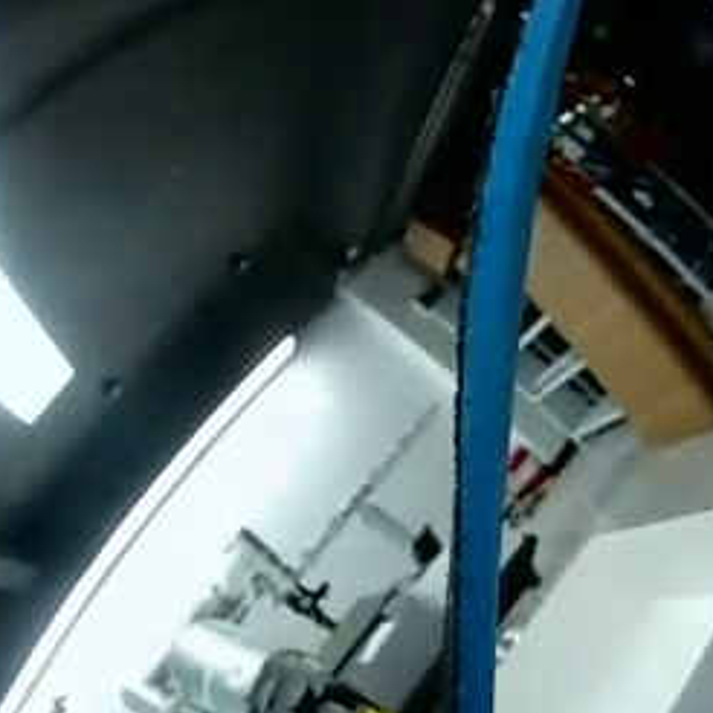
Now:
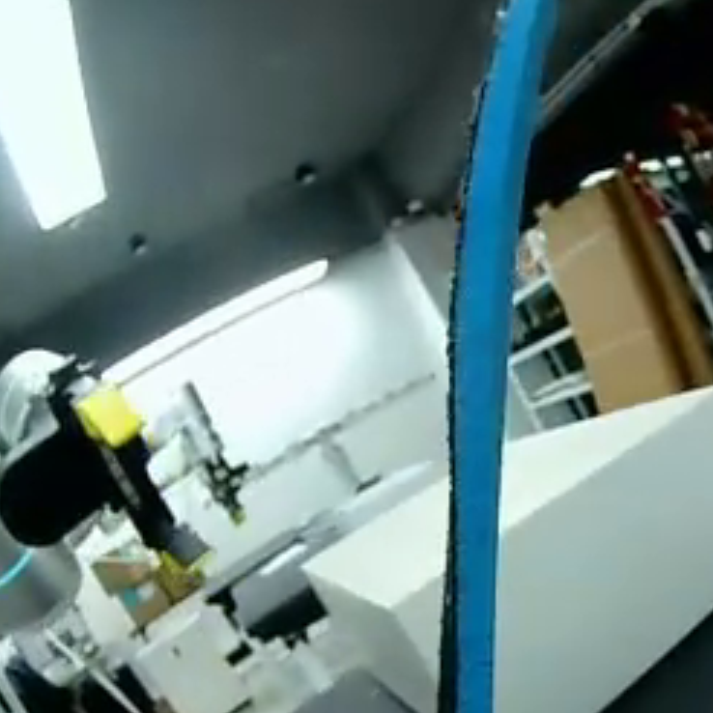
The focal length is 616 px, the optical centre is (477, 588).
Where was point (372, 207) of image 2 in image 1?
[313, 267]
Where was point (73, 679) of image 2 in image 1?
out of view
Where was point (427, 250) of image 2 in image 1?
[382, 291]
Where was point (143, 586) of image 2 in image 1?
hidden
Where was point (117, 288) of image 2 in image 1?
[107, 434]
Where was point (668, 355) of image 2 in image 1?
[650, 318]
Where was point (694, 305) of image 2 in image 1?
[656, 262]
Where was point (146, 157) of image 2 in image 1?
[87, 309]
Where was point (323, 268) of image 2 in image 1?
[290, 344]
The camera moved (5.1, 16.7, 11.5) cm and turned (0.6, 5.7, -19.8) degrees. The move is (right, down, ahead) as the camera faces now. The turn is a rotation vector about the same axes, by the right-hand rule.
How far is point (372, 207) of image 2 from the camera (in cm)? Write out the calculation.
Same point in image 1: (313, 267)
Lens distortion: too large to triangulate
Depth ≈ 452.0 cm
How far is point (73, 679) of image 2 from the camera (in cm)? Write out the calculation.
Same point in image 1: out of view, so can't triangulate
Depth ≈ 360.1 cm
